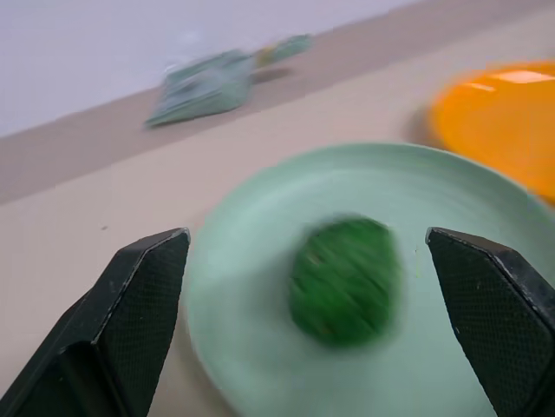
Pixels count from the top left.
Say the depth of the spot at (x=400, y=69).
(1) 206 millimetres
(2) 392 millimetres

2

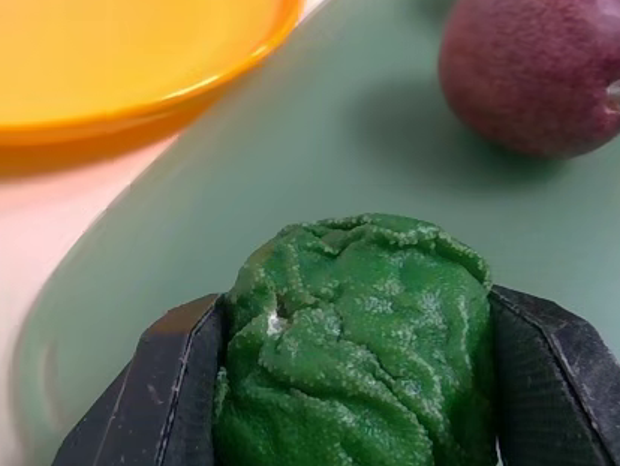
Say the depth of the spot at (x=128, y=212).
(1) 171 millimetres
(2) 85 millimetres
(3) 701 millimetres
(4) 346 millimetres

1

